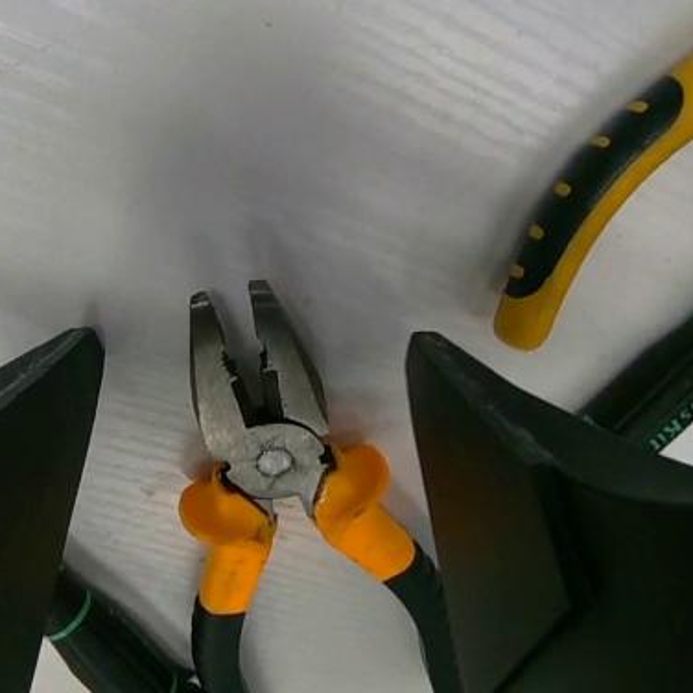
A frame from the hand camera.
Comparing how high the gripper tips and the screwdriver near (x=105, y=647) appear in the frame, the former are higher.
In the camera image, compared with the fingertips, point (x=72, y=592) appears lower.
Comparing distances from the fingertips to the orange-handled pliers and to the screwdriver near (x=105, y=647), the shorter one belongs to the orange-handled pliers.
